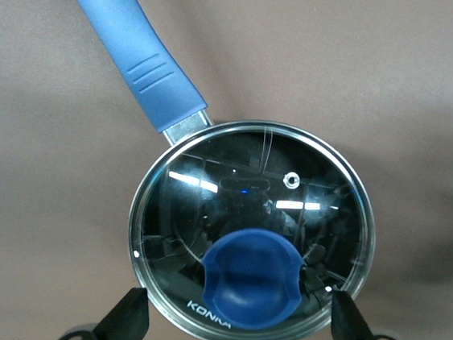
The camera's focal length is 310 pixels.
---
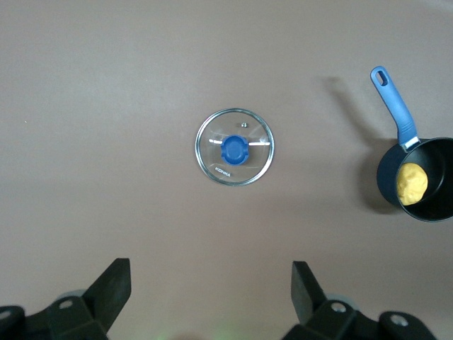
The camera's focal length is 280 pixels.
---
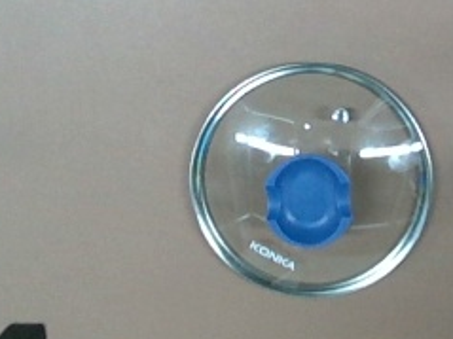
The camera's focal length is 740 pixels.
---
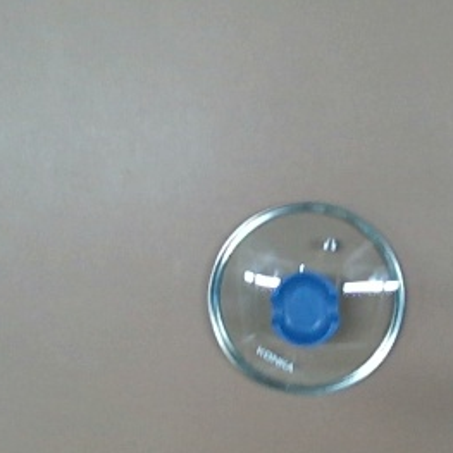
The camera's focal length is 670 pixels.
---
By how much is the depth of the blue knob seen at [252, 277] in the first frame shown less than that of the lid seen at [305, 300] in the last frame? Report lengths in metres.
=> 0.359 meters
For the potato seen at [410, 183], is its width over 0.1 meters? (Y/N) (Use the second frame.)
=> N
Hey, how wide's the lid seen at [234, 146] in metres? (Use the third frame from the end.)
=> 0.173 meters
